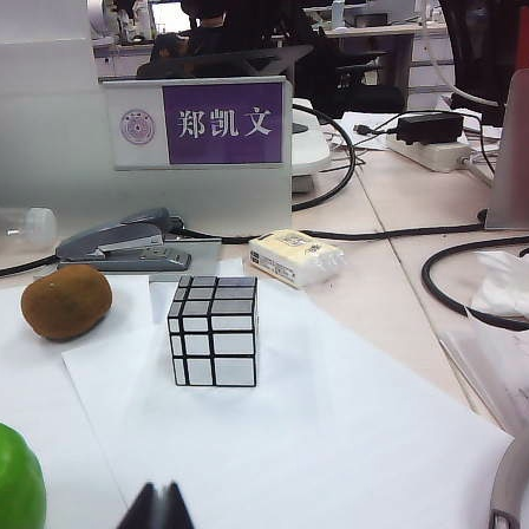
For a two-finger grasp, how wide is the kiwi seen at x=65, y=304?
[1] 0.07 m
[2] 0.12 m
[1]
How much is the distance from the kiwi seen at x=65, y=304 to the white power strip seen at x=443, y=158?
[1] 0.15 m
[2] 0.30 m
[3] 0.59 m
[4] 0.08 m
[3]
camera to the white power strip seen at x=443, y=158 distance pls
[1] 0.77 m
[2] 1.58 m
[1]
